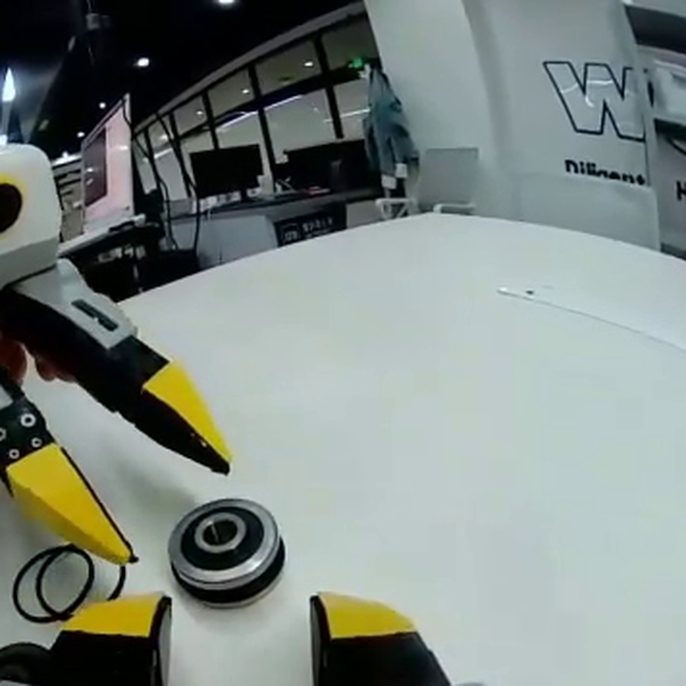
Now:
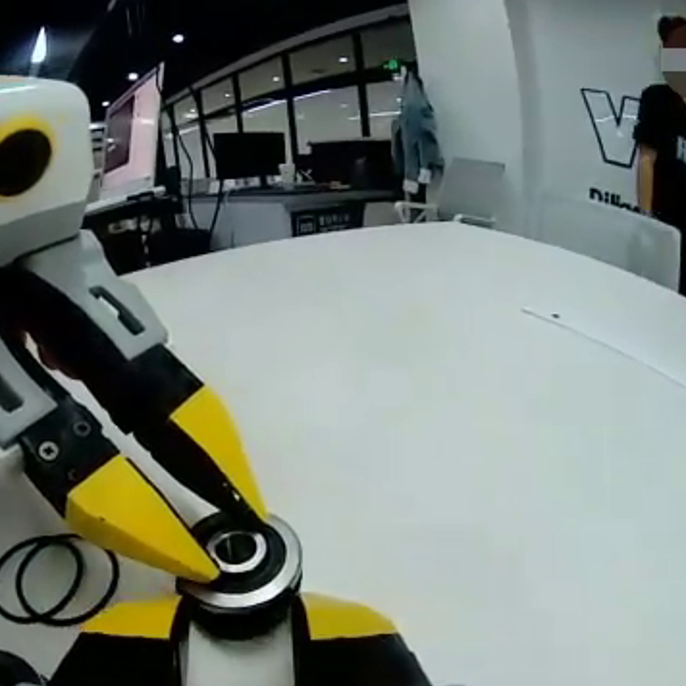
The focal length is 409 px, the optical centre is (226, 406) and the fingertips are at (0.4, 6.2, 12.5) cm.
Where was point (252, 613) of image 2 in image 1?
[237, 586]
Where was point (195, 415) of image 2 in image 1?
[164, 385]
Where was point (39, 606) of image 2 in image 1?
[57, 605]
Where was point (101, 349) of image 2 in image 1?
[85, 345]
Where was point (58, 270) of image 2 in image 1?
[43, 290]
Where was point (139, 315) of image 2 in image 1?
[113, 316]
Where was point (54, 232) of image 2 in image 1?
[35, 263]
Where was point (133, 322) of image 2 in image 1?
[109, 322]
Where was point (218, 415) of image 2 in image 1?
[184, 384]
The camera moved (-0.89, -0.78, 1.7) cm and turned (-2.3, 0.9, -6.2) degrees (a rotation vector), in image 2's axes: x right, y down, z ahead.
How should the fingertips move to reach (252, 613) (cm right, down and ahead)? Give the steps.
Match in image 1: (237, 586)
Lens distortion: too large to triangulate
Estimated depth ≈ 11.3 cm
Right of the camera ≈ 0.8 cm
Down from the camera ≈ 6.3 cm
From the fingertips = (right, down, depth) - fingertips = (0.8, 6.3, 11.3) - (0.4, 6.2, 12.5) = (0.4, 0.1, -1.2) cm
Between the fingers? yes
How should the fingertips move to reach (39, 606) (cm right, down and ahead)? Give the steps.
Match in image 1: (57, 605)
Lens distortion: too large to triangulate
Estimated depth ≈ 13.2 cm
Right of the camera ≈ -7.2 cm
Down from the camera ≈ 7.7 cm
From the fingertips = (right, down, depth) - fingertips = (-7.2, 7.7, 13.2) - (0.4, 6.2, 12.5) = (-7.6, 1.5, 0.7) cm
Between the fingers? no
